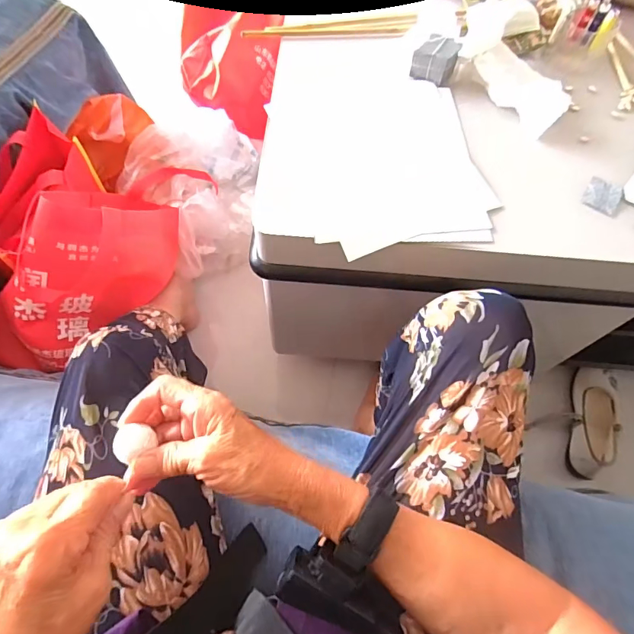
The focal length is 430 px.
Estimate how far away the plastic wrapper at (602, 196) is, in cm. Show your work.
Edge pixels: (585, 188), (620, 204)
True span ~ 4.4 cm
Apparent span = sqrt((620 - 585)**2 + (204 - 188)**2) = 38 px
Depth = focal length * true span / apparent span = 430 * 4.4 / 38 = 49.8 cm
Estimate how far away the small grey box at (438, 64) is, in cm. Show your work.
Edge pixels: (452, 38), (437, 86)
True span ~ 6.7 cm
Apparent span = sqrt((452 - 437)**2 + (86 - 38)**2) = 50 px
Depth = focal length * true span / apparent span = 430 * 6.7 / 50 = 57.6 cm
